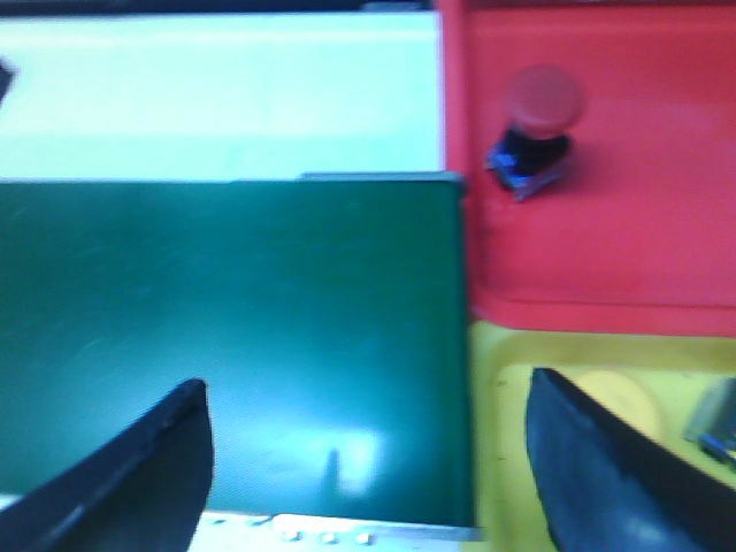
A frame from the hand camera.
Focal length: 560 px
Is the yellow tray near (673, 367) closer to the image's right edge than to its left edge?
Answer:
yes
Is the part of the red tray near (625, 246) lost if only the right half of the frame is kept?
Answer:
no
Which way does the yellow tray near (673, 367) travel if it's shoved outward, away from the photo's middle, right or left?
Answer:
right
